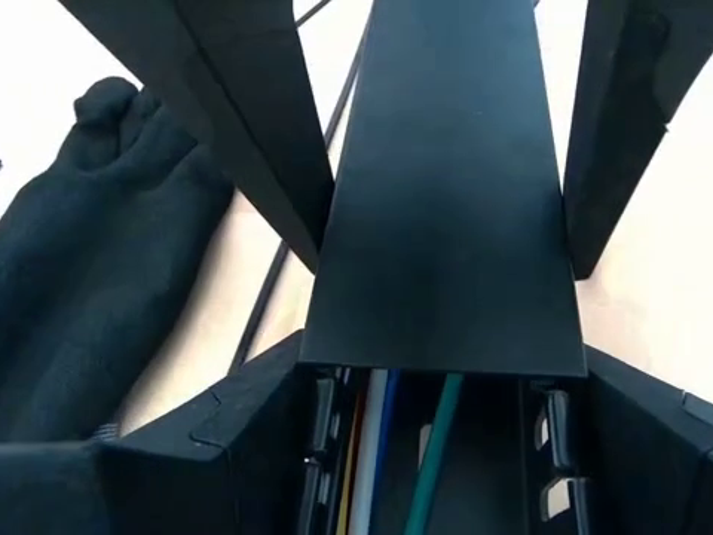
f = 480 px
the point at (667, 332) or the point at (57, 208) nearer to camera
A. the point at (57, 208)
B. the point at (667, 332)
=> B. the point at (667, 332)
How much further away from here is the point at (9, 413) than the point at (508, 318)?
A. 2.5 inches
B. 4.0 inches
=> A. 2.5 inches
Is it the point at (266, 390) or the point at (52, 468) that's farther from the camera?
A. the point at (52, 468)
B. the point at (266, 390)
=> B. the point at (266, 390)
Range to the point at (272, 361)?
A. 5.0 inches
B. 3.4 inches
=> B. 3.4 inches
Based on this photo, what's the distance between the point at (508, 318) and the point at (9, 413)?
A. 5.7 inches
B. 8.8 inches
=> A. 5.7 inches
